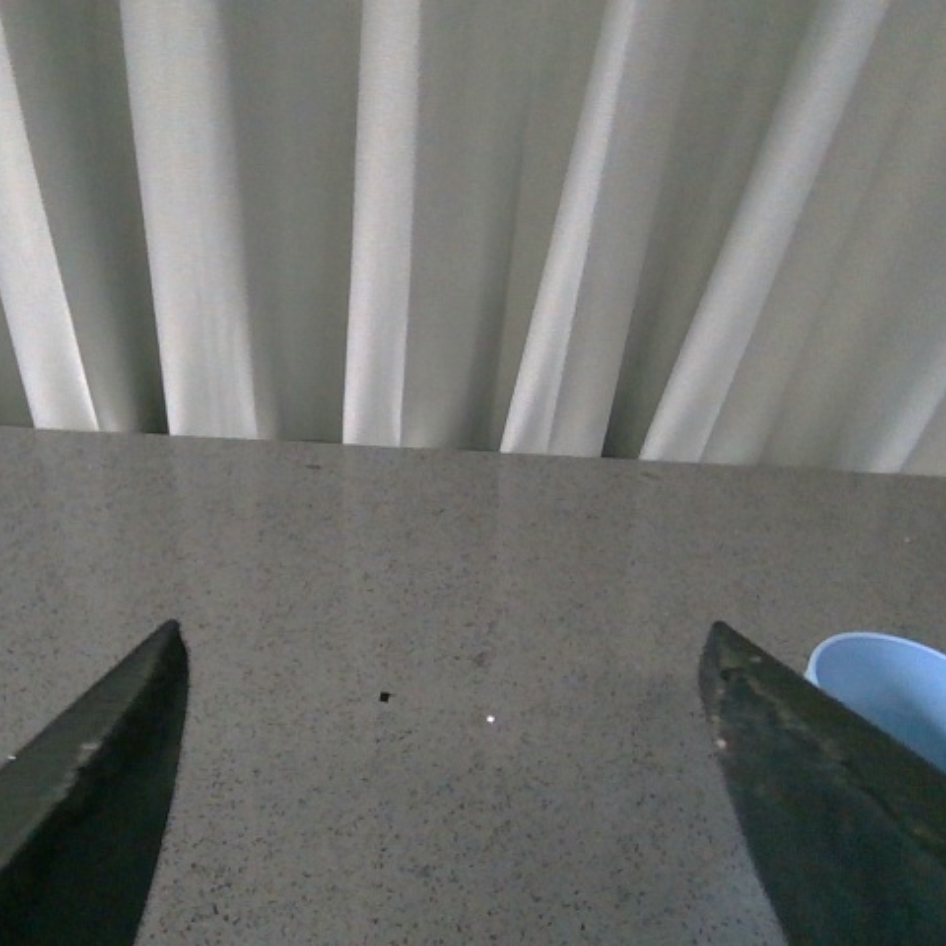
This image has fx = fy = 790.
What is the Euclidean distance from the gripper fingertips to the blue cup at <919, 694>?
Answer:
33.7 centimetres
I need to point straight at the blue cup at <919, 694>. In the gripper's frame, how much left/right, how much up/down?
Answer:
23.2 centimetres right, 17.7 centimetres down
